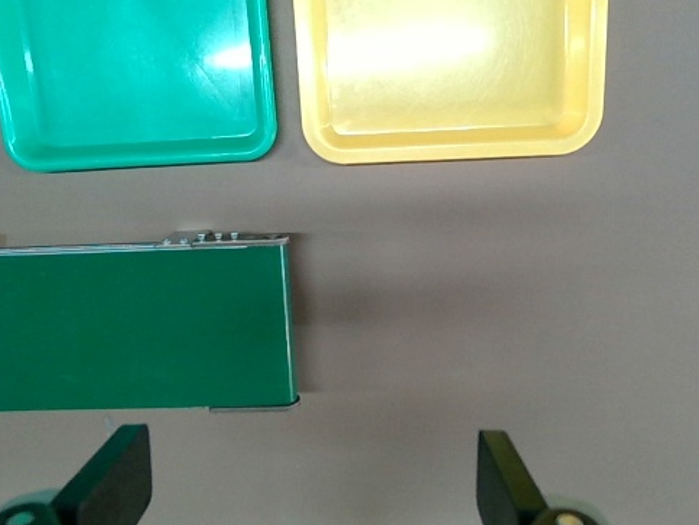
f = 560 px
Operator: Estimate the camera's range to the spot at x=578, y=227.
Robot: about 533 millimetres
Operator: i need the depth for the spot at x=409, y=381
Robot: about 581 millimetres
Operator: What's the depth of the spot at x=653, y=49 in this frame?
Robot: about 489 millimetres
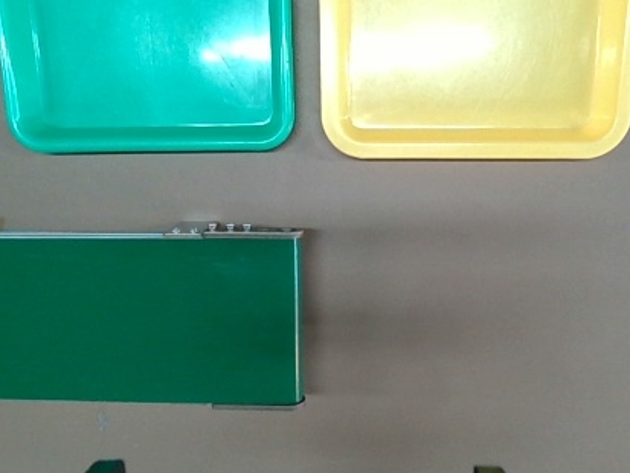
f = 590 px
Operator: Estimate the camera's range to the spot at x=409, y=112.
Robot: about 531 millimetres
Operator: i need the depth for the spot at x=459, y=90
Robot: about 525 millimetres
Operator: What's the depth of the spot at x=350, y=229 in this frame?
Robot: about 555 millimetres
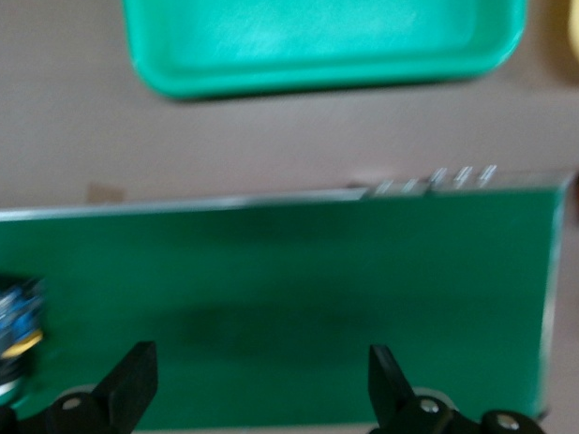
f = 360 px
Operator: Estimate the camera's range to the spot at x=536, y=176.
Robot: about 268 millimetres
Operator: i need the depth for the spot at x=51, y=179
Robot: about 278 millimetres
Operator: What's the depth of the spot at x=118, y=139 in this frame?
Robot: about 271 millimetres
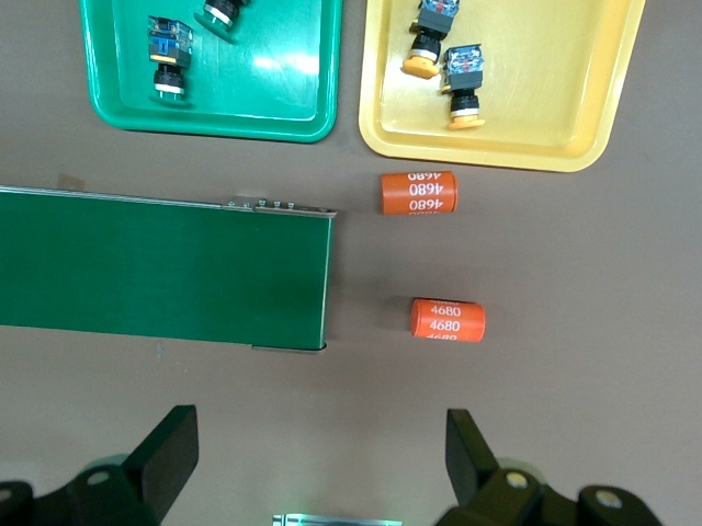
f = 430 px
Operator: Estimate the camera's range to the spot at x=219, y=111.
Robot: about 460 millimetres
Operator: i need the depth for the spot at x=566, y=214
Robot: about 497 millimetres
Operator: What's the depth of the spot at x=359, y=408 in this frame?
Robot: about 579 millimetres
